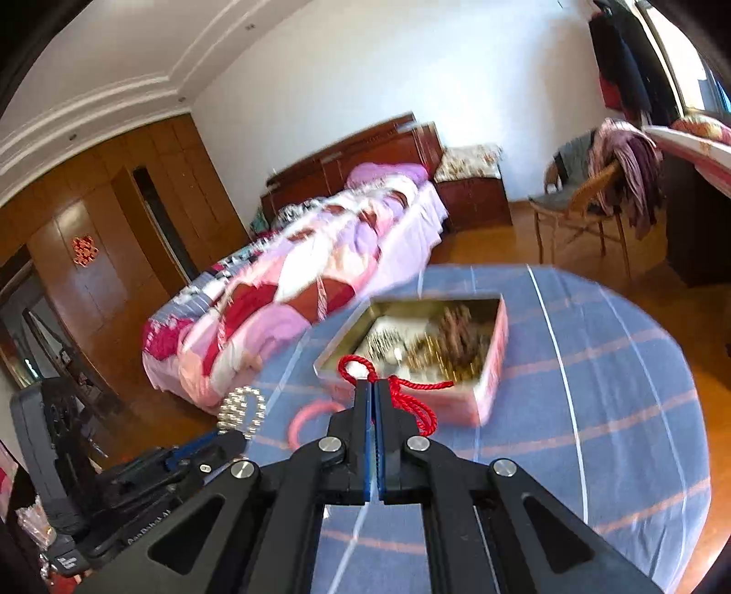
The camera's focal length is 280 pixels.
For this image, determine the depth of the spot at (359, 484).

~0.07m

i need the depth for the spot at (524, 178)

~1.88m

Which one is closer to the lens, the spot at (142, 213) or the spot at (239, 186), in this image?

the spot at (142, 213)

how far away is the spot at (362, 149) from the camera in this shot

~2.12m

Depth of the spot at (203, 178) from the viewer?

~2.80m

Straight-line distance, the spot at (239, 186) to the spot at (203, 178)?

~0.53m

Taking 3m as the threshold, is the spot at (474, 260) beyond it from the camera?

no

